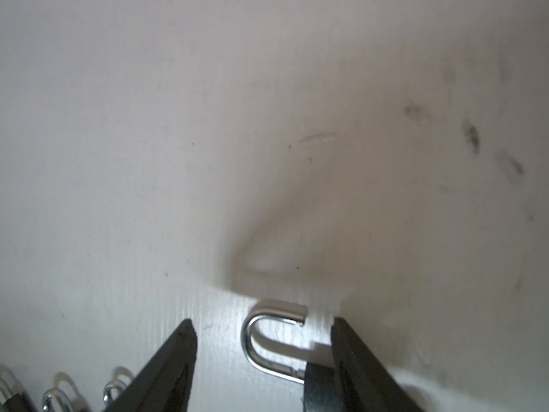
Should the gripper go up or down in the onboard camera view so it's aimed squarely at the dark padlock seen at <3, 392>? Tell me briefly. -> Down.
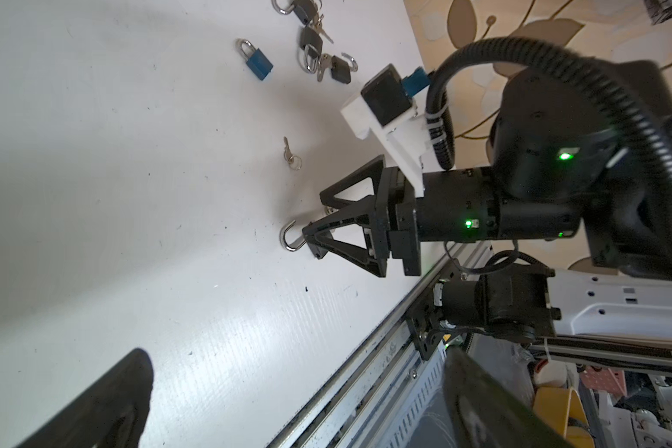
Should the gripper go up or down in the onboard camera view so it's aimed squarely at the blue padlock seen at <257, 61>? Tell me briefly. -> Up.
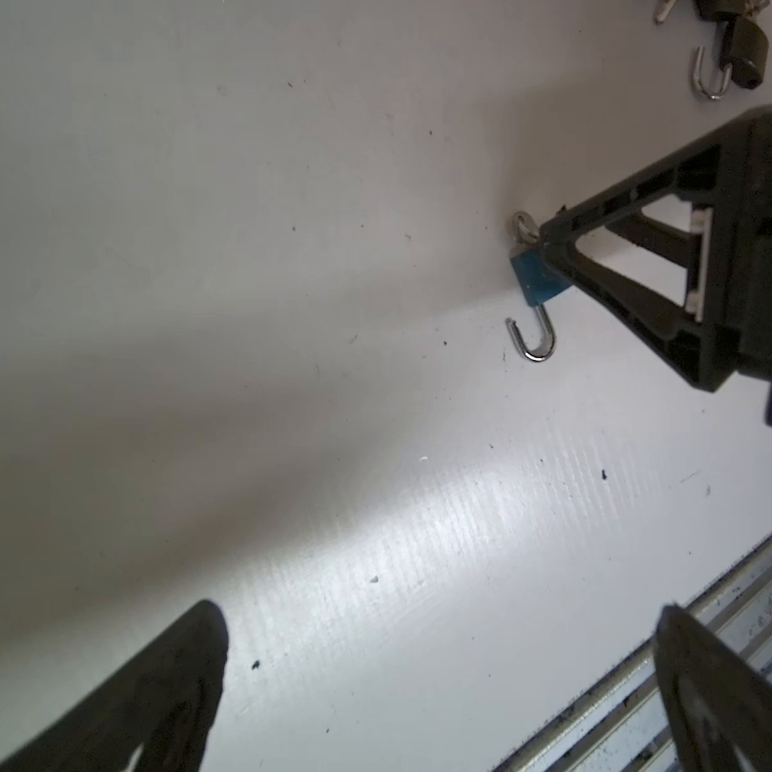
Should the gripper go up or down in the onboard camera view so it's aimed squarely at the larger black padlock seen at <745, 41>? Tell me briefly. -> Up.
